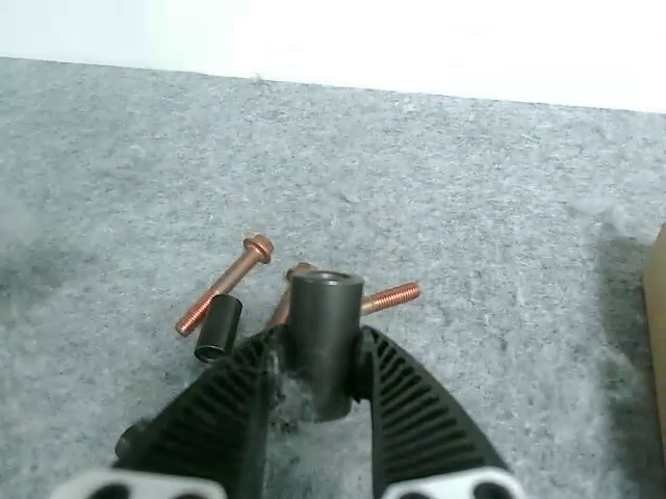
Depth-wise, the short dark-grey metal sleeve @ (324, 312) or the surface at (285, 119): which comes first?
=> short dark-grey metal sleeve @ (324, 312)
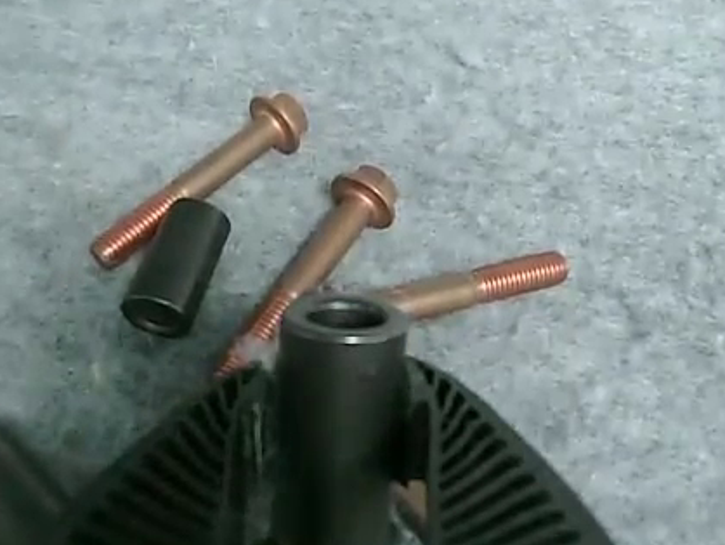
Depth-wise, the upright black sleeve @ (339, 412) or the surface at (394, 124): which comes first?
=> upright black sleeve @ (339, 412)
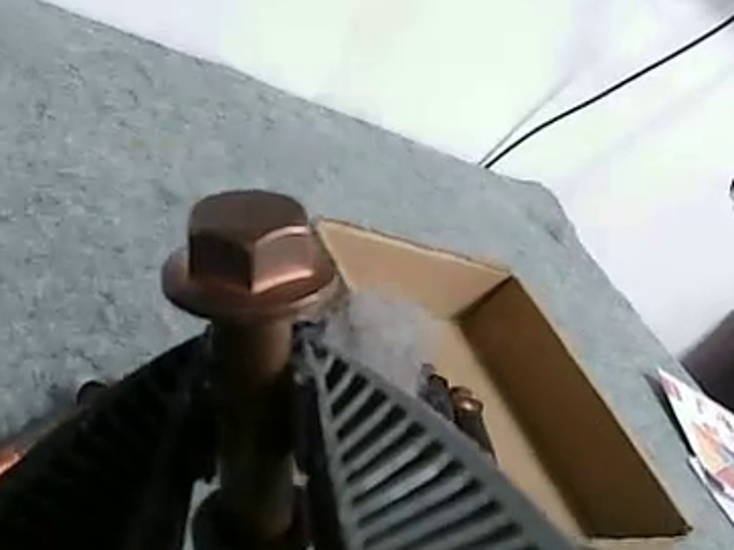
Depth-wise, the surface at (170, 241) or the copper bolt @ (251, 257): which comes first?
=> copper bolt @ (251, 257)
